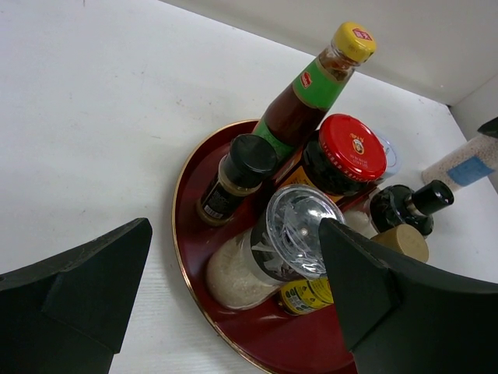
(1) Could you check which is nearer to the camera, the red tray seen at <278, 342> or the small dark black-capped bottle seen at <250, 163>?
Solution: the small dark black-capped bottle
